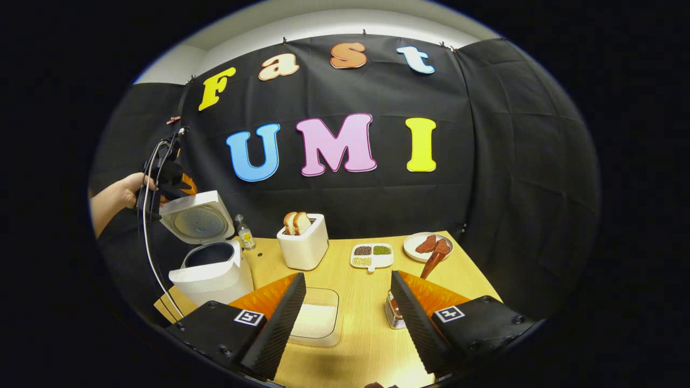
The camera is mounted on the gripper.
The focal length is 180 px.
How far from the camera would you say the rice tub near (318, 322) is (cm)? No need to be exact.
32 centimeters
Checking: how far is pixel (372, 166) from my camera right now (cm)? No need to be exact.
81 centimeters
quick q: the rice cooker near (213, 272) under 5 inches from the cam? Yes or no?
no
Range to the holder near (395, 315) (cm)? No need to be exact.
27 centimeters
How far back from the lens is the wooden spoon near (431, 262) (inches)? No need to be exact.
13 inches
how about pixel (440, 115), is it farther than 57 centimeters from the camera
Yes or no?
yes
